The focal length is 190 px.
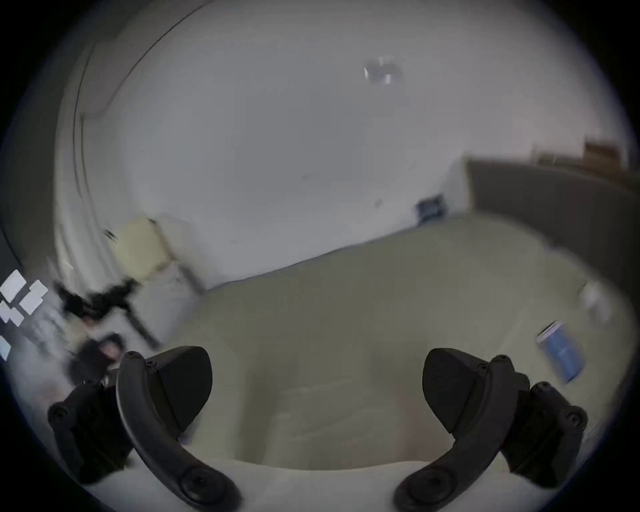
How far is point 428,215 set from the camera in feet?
3.311

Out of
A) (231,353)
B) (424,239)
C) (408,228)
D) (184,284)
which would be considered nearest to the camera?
(231,353)

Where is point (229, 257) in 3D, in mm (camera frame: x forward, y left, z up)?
(1369, 705, -13)

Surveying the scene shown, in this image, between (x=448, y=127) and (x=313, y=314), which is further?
(x=448, y=127)

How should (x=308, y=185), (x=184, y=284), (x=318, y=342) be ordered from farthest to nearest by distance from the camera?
(x=184, y=284) → (x=308, y=185) → (x=318, y=342)

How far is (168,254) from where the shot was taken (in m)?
1.304

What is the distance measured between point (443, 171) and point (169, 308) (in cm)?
202.2

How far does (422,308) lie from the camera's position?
45.4 centimetres

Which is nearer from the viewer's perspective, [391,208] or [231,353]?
[231,353]

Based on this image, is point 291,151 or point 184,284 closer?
point 291,151

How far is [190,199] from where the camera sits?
119.2 cm

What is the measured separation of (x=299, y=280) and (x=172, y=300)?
103.8 cm

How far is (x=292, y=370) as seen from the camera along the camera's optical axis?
17.69 inches

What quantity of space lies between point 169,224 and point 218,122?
0.994 meters

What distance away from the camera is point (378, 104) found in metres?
0.792

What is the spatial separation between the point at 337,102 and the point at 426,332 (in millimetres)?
1126

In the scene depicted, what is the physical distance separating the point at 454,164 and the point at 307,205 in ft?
3.083

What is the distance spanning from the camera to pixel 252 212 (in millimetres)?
1176

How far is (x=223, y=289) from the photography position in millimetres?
1287

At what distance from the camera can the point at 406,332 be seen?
0.414 metres

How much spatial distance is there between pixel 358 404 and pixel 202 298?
1.541m

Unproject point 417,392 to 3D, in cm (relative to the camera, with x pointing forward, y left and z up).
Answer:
(27.2, -18.8, -26.3)

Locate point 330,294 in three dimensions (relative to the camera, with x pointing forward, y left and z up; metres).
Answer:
(0.709, -0.040, -0.146)
